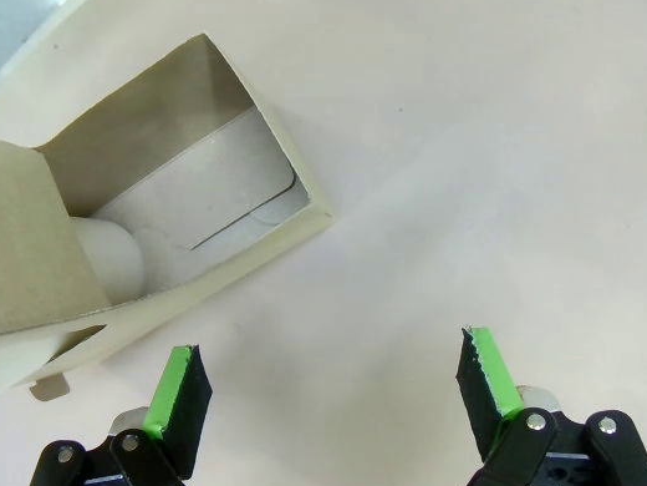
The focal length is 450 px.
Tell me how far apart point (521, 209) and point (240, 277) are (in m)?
0.16

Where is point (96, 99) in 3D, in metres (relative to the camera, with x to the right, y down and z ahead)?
(-0.156, -0.098, 0.272)

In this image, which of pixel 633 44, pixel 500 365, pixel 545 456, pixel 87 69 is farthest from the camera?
pixel 87 69

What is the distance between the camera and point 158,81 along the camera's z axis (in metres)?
0.18

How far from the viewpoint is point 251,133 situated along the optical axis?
253mm

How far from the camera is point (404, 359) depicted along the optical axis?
0.24 metres

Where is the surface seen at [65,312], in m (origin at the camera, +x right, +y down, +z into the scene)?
(-0.089, 0.024, 0.138)

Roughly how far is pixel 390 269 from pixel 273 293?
0.07 metres

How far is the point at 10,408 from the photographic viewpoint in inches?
10.72

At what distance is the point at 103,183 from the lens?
0.768ft

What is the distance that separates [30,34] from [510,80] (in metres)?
1.80

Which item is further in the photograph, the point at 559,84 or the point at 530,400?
the point at 559,84

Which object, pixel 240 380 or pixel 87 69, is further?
pixel 87 69

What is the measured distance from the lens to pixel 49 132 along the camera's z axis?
276mm

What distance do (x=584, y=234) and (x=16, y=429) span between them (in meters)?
0.41

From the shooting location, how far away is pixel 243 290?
0.821ft

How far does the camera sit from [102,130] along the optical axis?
0.607 feet
